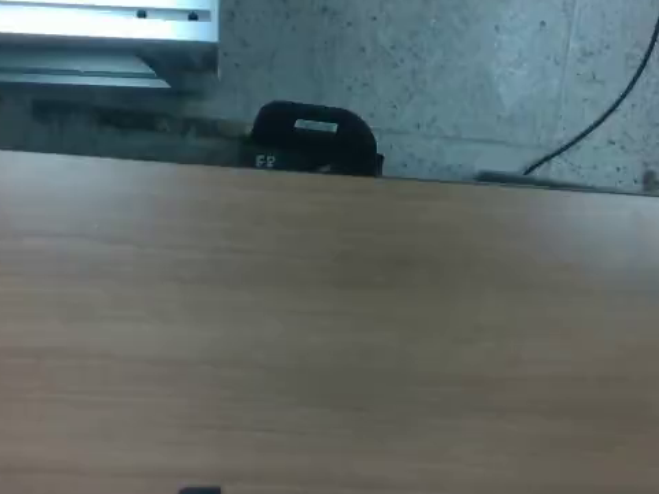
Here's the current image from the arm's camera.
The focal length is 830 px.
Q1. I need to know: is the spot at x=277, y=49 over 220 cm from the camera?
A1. no

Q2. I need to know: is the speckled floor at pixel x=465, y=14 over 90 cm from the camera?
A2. yes

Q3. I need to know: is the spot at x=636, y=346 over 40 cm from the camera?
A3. yes

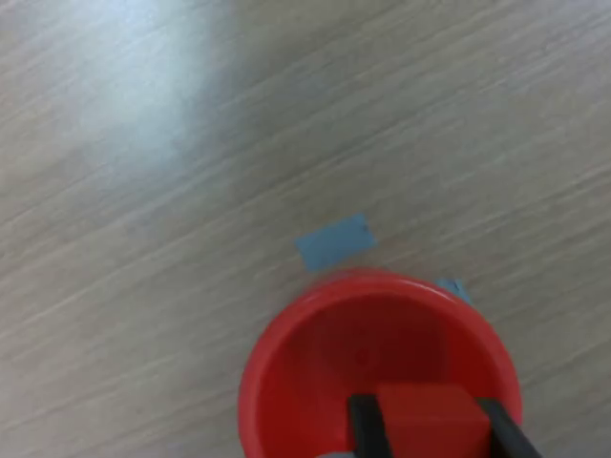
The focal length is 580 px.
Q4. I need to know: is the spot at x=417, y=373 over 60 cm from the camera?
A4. no

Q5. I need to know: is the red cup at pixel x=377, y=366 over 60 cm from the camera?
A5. no

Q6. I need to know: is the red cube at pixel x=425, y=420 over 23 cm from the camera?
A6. no

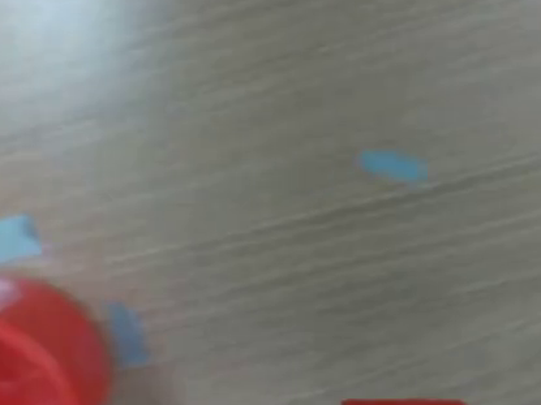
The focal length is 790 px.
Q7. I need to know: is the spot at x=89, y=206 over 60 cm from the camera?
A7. no

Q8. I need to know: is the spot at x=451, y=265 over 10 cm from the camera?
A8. yes

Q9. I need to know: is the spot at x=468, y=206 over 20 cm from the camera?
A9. yes

